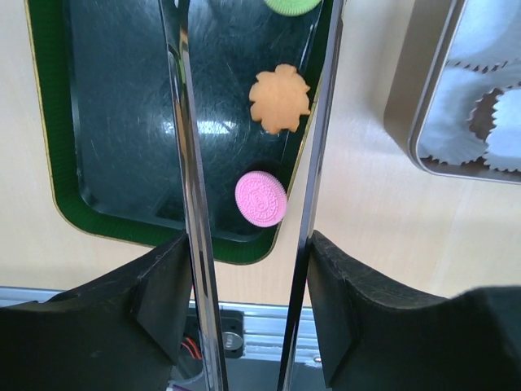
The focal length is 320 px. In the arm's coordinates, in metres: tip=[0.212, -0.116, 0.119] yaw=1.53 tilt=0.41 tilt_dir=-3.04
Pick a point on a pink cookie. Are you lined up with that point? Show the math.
Pink cookie: pixel (261, 199)
Spot straight below the gripper: (263, 157)
Gap right in the image ≈ -0.001 m
Gap up in the image ≈ -0.028 m
Image right, in the arm's axes = (cos(yaw), sin(yaw)) = (cos(1.53), sin(1.53)) = (0.041, 0.999)
Image up, in the arm's axes = (-sin(yaw), cos(yaw)) = (-0.999, 0.041)
Move = gap right · image right + gap up · image up = -0.001 · (0.041, 0.999) + (-0.028) · (-0.999, 0.041) = (0.028, -0.002) m
Target = tip + move = (0.212, -0.116) + (0.028, -0.002) = (0.240, -0.118) m
Distance to move = √(0.028² + (-0.002)²) = 0.028 m
Lined up (within 0.02 m)? 0.028 ≥ 0.02, so no
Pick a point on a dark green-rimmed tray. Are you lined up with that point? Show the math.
Dark green-rimmed tray: pixel (102, 67)
Spot straight below the gripper: (263, 157)
Gap right in the image ≈ -0.111 m
Gap up in the image ≈ 0.065 m
Image right, in the arm's axes = (cos(yaw), sin(yaw)) = (cos(1.53), sin(1.53)) = (0.041, 0.999)
Image up, in the arm's axes = (-sin(yaw), cos(yaw)) = (-0.999, 0.041)
Move = gap right · image right + gap up · image up = -0.111 · (0.041, 0.999) + 0.065 · (-0.999, 0.041) = (-0.069, -0.108) m
Target = tip + move = (0.212, -0.116) + (-0.069, -0.108) = (0.143, -0.224) m
Distance to move = √((-0.069)² + (-0.108)²) = 0.128 m
Lined up (within 0.02 m)? 0.128 ≥ 0.02, so no
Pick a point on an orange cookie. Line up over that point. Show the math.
Orange cookie: pixel (279, 97)
Spot straight below the gripper: (263, 157)
Gap right in the image ≈ 0.012 m
Gap up in the image ≈ 0.048 m
Image right, in the arm's axes = (cos(yaw), sin(yaw)) = (cos(1.53), sin(1.53)) = (0.041, 0.999)
Image up, in the arm's axes = (-sin(yaw), cos(yaw)) = (-0.999, 0.041)
Move = gap right · image right + gap up · image up = 0.012 · (0.041, 0.999) + 0.048 · (-0.999, 0.041) = (-0.047, 0.014) m
Target = tip + move = (0.212, -0.116) + (-0.047, 0.014) = (0.165, -0.102) m
Distance to move = √((-0.047)² + 0.014²) = 0.049 m
Lined up to begin with (within 0.02 m)? 0.049 ≥ 0.02, so no
